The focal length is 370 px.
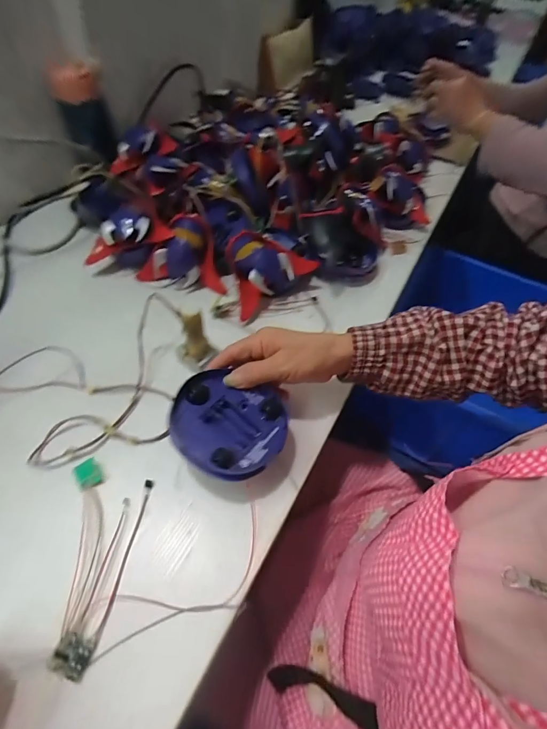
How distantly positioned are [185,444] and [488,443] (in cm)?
50.9

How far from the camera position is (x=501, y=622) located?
0.580ft

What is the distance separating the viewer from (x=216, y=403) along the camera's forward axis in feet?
1.209

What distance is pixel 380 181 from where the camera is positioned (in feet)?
1.908

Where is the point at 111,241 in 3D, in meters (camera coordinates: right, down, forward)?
(-0.216, -0.164, 0.496)

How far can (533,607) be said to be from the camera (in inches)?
6.99

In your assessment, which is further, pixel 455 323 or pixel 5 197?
pixel 5 197

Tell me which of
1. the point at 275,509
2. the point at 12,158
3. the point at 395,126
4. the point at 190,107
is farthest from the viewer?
the point at 395,126

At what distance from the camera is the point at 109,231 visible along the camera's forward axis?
1.625 feet

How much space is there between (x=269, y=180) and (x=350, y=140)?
7.96 inches

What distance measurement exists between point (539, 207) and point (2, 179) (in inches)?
42.01

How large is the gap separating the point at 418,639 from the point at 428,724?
37mm

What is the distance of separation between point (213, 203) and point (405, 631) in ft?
1.770

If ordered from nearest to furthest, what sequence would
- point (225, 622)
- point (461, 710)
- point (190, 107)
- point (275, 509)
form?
point (461, 710), point (225, 622), point (275, 509), point (190, 107)

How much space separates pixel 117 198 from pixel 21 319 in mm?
210

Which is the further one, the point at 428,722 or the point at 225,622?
the point at 225,622

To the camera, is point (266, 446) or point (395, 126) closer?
point (266, 446)

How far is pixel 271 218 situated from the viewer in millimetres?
565

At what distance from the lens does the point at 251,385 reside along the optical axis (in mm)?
374

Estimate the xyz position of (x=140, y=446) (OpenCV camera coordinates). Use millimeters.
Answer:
(-137, 85, 384)

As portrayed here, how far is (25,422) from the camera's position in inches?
15.46

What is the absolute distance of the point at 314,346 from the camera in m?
0.359

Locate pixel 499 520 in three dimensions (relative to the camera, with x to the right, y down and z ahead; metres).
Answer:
(0.134, 0.092, 0.220)
